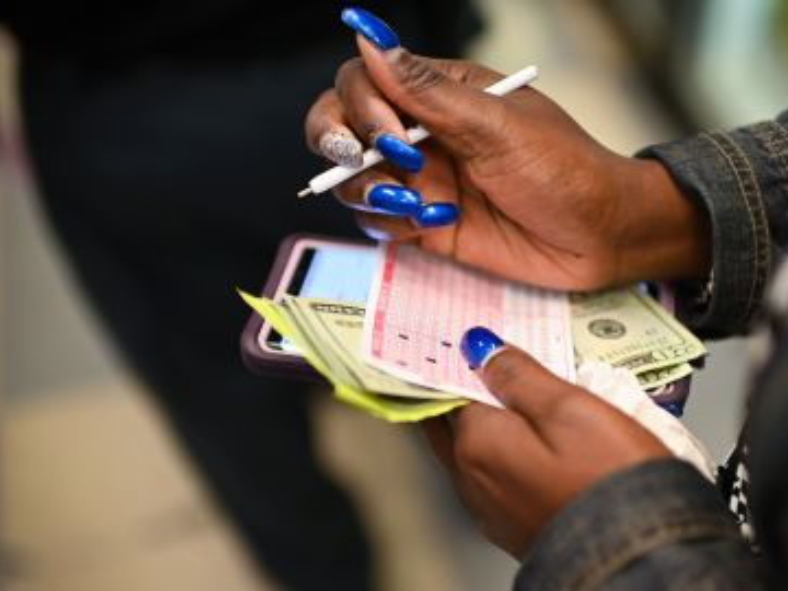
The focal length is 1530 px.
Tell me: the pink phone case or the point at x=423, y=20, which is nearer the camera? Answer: the pink phone case
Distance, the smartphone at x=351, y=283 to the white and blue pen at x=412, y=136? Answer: 6 centimetres
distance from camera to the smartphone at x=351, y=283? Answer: 54 centimetres
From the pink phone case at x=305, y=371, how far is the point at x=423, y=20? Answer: 27 centimetres
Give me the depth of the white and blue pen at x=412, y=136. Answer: 53 centimetres
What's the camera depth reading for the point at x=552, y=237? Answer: 55 centimetres
